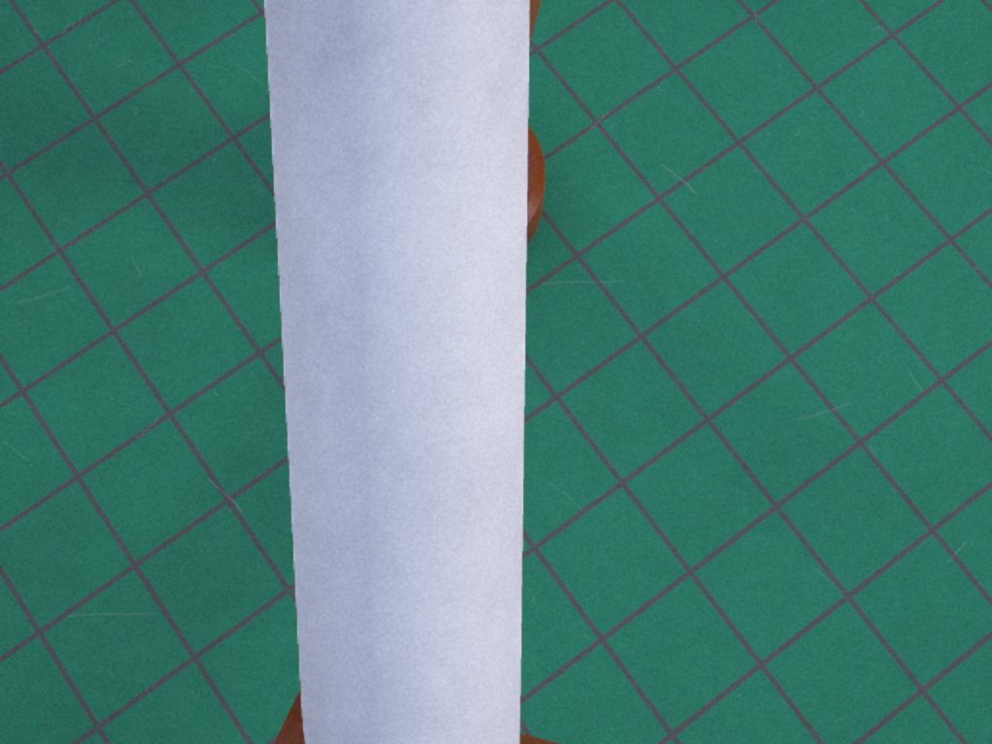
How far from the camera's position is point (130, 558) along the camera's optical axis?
492mm

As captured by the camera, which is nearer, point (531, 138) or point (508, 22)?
point (508, 22)

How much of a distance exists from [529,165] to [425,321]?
31.0 cm

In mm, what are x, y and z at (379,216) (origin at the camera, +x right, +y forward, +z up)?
(-19, 194, 26)

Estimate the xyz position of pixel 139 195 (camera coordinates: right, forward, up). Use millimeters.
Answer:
(-163, 533, 81)

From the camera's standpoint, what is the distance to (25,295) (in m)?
0.52

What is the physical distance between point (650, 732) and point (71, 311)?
12.15 inches

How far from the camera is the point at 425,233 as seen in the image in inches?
7.67

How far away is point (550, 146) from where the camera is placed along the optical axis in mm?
538

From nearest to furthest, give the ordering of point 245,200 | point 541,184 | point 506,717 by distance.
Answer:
1. point 506,717
2. point 541,184
3. point 245,200

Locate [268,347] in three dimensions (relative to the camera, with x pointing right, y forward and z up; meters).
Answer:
(-0.100, 0.515, 0.011)

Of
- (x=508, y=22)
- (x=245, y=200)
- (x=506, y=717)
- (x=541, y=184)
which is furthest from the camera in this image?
(x=245, y=200)

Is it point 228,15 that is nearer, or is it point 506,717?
point 506,717

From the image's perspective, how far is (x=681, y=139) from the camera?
53.8cm

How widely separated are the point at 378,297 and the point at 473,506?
43mm

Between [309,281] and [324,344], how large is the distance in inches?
0.44

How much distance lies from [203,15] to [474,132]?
408mm

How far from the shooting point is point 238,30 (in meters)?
0.55

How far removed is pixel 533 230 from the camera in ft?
1.69

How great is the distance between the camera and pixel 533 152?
499 mm

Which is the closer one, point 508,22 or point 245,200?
point 508,22

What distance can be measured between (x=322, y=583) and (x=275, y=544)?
28.2 centimetres

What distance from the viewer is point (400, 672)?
0.22 metres
